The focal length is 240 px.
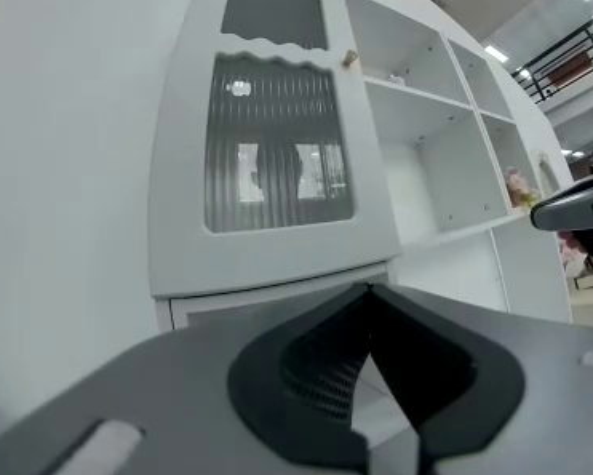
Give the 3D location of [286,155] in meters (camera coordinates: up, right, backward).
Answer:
(0.101, -0.015, -0.298)

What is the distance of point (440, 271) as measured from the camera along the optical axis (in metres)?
0.653

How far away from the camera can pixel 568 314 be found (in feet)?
1.620

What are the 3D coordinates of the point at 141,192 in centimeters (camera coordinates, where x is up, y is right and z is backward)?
(7.3, -31.0, -46.5)

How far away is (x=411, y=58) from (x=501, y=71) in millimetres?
1390

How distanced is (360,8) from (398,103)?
31.0 centimetres

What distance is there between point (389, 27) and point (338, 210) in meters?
0.623

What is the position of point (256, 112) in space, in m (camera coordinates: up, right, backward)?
(0.157, -0.058, -0.292)

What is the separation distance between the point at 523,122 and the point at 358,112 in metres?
1.674

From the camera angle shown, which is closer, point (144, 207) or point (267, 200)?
point (267, 200)

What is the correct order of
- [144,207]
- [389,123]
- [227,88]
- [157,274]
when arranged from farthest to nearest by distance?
[389,123]
[144,207]
[227,88]
[157,274]

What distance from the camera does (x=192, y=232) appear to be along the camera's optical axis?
258mm

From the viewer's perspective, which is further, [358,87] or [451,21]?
[451,21]

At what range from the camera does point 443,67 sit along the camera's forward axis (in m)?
0.505

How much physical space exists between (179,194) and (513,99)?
2015mm

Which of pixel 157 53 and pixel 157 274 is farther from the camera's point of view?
pixel 157 53

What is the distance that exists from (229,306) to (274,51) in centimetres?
34.0

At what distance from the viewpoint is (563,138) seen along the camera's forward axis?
2.556 metres

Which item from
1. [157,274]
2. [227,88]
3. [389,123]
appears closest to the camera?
[157,274]

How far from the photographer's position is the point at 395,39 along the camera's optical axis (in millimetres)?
527

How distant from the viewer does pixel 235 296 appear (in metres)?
0.274

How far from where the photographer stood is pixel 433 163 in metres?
0.624

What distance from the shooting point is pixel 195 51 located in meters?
0.270
